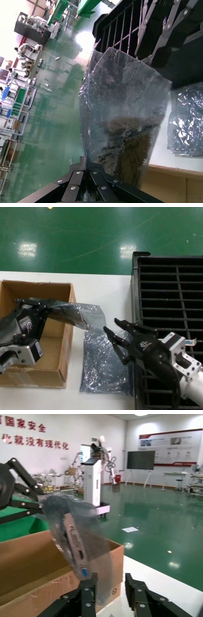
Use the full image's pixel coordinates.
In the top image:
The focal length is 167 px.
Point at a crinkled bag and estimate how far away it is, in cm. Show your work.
Pixel: (193, 119)
Edge pixels: (191, 84), (191, 156)
Size in the image = 156 - 84 = 72 px
Actual size ≈ 16.5 cm
Distance = focal length * actual size / size in the image = 167 * 16.5 / 72 = 38.3 cm
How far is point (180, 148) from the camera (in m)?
0.363
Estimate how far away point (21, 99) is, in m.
6.201
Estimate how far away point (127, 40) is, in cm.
51.3
